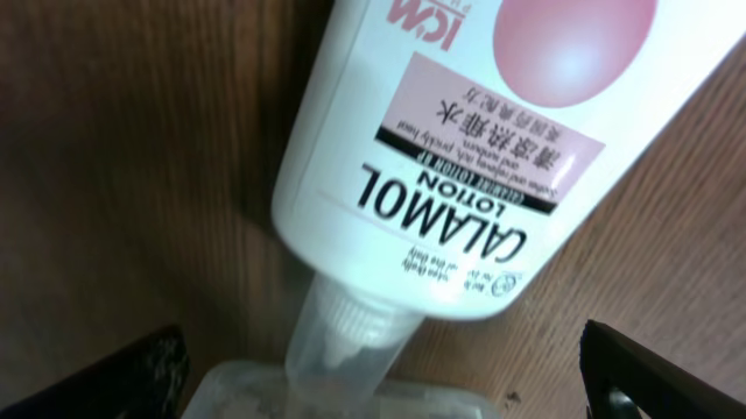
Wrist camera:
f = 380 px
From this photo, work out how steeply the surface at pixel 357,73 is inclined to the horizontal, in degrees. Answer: 29
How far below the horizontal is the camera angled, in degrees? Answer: 59
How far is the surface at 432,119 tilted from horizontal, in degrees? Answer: 9
